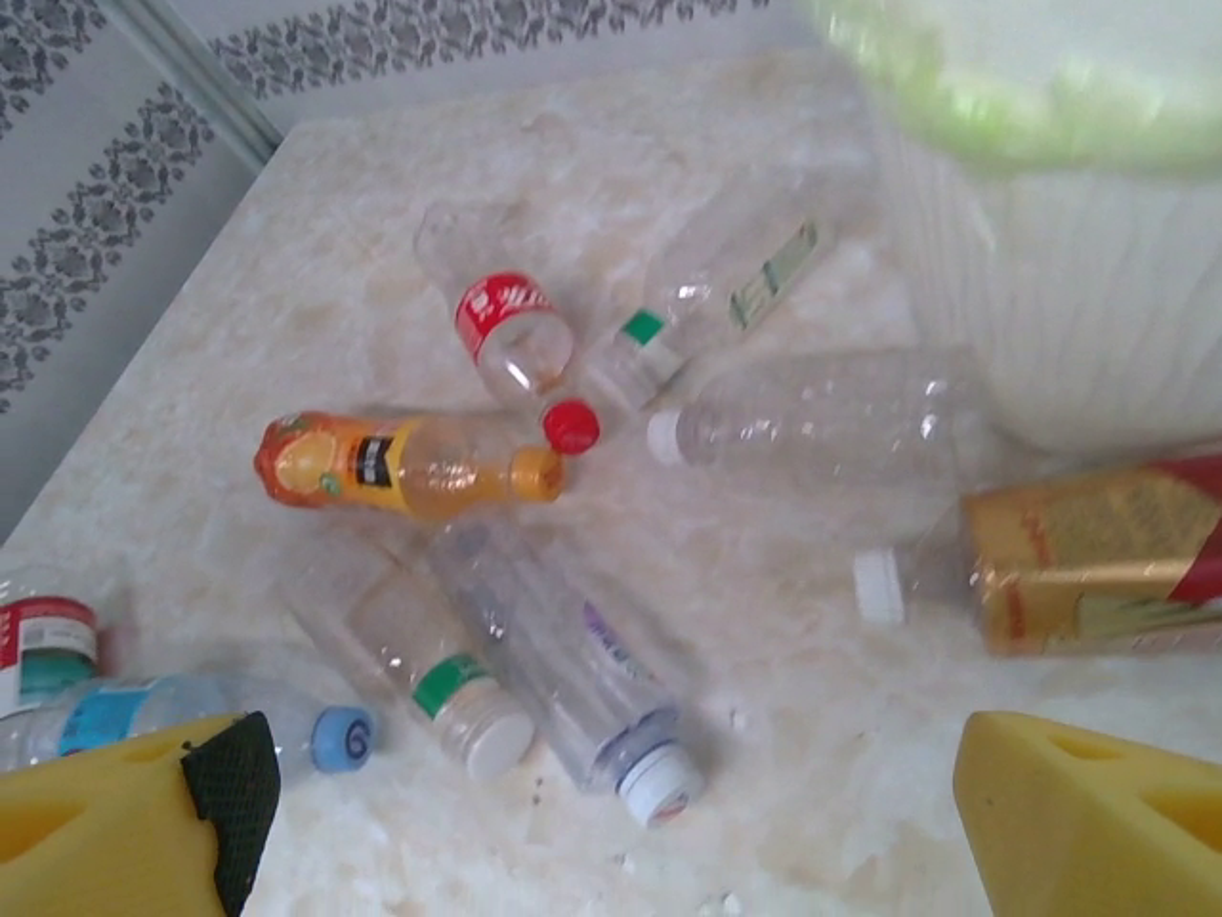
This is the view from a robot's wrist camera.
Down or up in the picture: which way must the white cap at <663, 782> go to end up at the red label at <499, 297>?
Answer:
up
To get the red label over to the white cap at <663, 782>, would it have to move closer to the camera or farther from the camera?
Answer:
closer
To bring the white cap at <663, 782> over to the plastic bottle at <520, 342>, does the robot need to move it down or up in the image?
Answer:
up
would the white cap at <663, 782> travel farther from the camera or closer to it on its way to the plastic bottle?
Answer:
farther
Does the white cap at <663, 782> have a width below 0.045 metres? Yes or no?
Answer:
yes
